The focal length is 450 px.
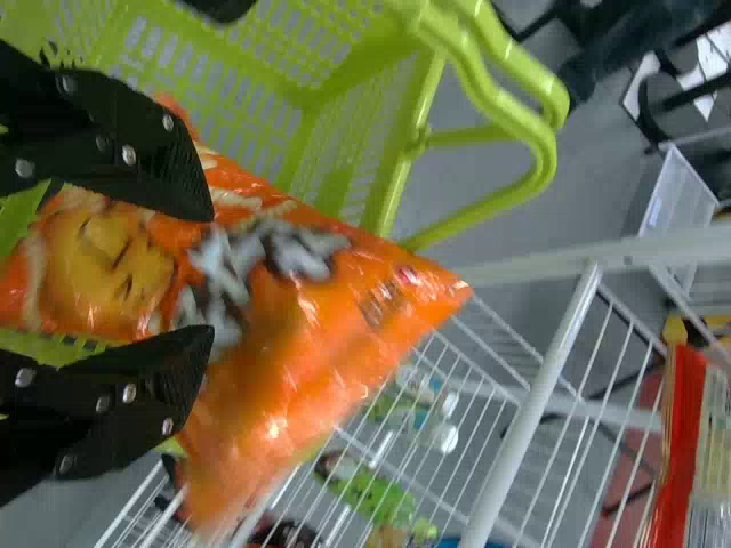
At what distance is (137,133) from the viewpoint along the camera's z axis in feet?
0.432

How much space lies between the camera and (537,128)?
0.539ft

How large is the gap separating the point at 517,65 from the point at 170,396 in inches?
6.50

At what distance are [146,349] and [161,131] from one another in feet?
0.225

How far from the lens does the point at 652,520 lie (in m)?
0.295

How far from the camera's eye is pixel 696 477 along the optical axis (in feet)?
0.942

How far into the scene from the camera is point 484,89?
0.153 meters

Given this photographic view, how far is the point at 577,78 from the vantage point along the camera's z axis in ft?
4.520

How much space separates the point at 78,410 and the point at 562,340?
0.255m

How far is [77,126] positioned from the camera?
115 mm

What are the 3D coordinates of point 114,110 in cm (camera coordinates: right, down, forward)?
(-7.0, -4.4, 12.2)

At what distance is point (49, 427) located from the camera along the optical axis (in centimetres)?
10.8

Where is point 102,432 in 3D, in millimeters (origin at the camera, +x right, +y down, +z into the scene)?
(-68, 41, 113)

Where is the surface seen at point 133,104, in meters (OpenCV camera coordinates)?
(-0.068, -0.048, 0.128)

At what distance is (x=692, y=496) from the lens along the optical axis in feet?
0.933
